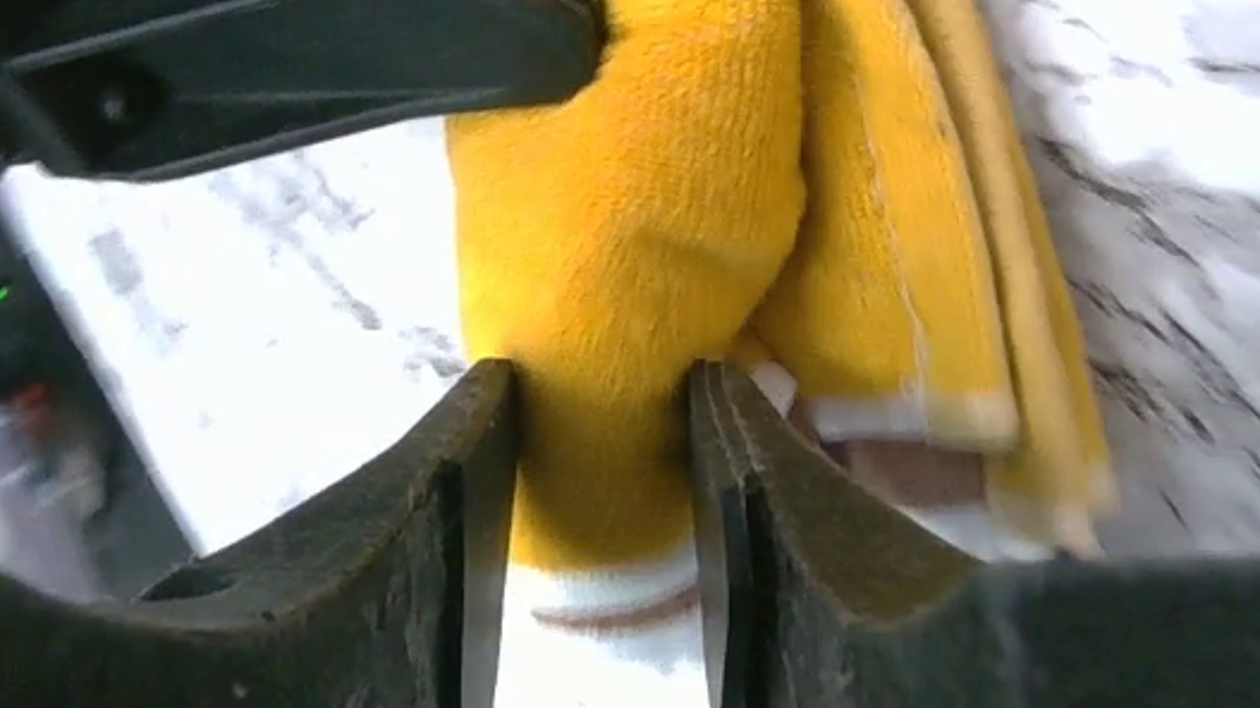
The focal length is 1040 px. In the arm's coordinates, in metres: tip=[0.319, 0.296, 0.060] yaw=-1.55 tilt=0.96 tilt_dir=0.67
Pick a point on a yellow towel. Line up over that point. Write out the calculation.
Yellow towel: at (799, 77)
Spot straight below the gripper: (608, 378)
Gap right in the image ≈ 0.017 m
Gap up in the image ≈ 0.042 m
Image right, in the arm's axes = (cos(yaw), sin(yaw)) = (cos(-1.55), sin(-1.55)) = (0.021, -1.000)
Image up, in the arm's axes = (-sin(yaw), cos(yaw)) = (1.000, 0.021)
Move = gap right × image right + gap up × image up = 0.017 × (0.021, -1.000) + 0.042 × (1.000, 0.021) = (0.042, -0.016) m
New position = tip + move = (0.319, 0.296) + (0.042, -0.016) = (0.361, 0.280) m
Distance to move = √(0.042² + (-0.016)²) = 0.045 m
Lined up before moving (within 0.02 m)? 0.045 ≥ 0.02, so no
